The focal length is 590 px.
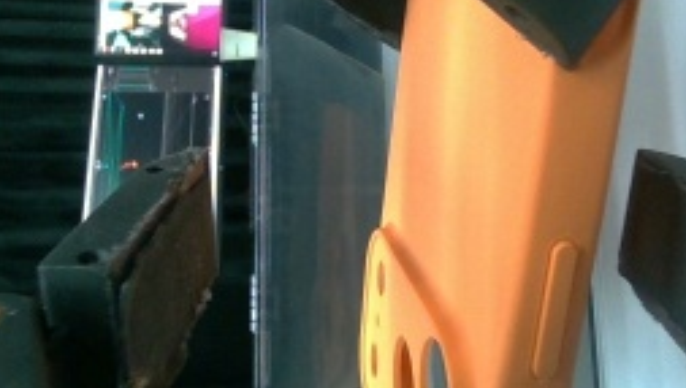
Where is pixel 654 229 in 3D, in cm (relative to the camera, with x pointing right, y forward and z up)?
(4.7, 8.7, -0.5)

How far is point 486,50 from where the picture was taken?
7.7cm

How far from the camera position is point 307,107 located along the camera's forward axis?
166 millimetres

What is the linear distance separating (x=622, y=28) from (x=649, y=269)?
0.146 feet

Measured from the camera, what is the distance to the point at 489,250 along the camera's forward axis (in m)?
0.07

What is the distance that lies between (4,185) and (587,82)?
1.96 m

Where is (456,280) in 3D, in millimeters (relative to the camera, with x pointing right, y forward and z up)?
(14, 70, -10)

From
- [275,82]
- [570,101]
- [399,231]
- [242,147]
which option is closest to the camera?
[570,101]

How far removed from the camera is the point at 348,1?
130 millimetres

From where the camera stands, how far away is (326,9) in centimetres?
16.8

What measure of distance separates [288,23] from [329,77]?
19 mm

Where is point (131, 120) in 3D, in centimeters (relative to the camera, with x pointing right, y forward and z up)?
(-54.1, 152.5, 19.0)

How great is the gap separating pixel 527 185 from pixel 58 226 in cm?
189.3

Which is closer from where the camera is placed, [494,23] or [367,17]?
[494,23]

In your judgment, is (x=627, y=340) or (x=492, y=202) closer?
(x=492, y=202)

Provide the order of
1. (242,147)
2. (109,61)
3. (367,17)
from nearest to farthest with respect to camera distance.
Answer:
(367,17) < (109,61) < (242,147)

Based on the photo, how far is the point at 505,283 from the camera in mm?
67

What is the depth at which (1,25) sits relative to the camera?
1.77m

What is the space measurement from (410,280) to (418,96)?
1.53 inches

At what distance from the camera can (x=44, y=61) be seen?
1.78 meters

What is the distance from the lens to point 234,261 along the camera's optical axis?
1647 millimetres

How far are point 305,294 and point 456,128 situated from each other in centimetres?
8.8

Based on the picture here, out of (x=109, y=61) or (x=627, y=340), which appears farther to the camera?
(x=109, y=61)
